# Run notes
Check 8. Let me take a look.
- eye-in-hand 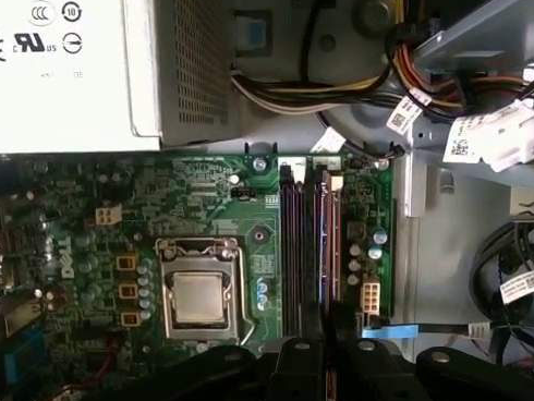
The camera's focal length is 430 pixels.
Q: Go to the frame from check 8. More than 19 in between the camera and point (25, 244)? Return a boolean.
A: False
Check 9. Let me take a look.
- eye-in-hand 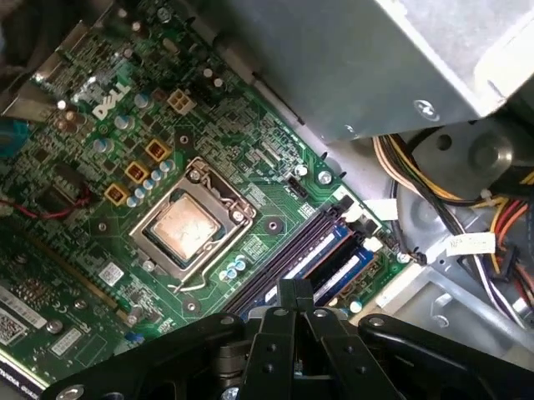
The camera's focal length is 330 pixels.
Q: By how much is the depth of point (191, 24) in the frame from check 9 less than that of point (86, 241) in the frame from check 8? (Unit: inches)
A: 2.9 in.
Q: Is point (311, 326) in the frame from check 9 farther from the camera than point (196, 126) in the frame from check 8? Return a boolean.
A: False
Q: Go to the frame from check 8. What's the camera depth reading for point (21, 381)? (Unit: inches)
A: 10.7 in.
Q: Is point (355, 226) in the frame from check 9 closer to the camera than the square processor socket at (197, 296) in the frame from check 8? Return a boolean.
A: True
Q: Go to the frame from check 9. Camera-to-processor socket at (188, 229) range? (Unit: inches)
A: 7.9 in.
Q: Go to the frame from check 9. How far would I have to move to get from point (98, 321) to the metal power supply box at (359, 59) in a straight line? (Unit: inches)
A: 7.5 in.
